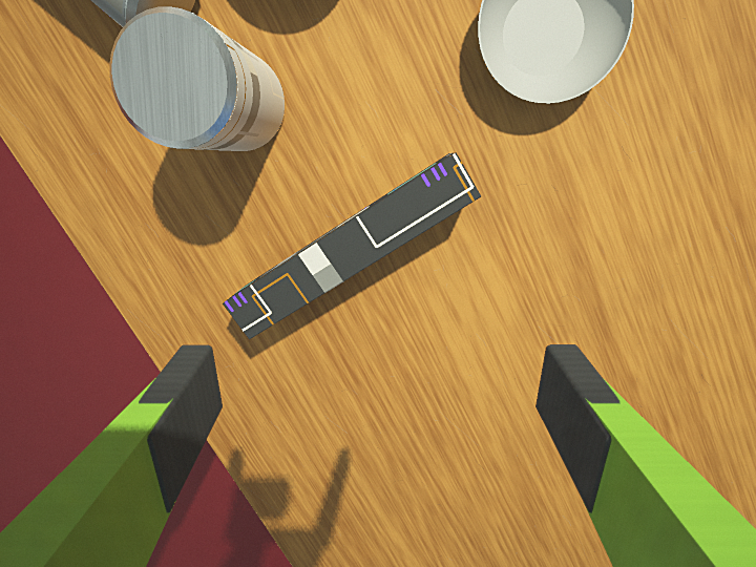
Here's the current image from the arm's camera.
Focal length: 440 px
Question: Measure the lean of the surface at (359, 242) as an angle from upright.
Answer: 90 degrees

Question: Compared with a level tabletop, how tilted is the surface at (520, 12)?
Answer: 0 degrees

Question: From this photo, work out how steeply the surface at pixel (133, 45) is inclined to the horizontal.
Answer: 0 degrees

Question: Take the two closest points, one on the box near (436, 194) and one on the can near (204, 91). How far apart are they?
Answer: 3.4 inches

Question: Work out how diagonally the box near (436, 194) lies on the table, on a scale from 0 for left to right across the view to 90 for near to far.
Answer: 33 degrees

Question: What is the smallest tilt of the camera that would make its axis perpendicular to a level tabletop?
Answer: 16 degrees

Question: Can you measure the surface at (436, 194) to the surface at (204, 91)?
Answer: 6.2 inches

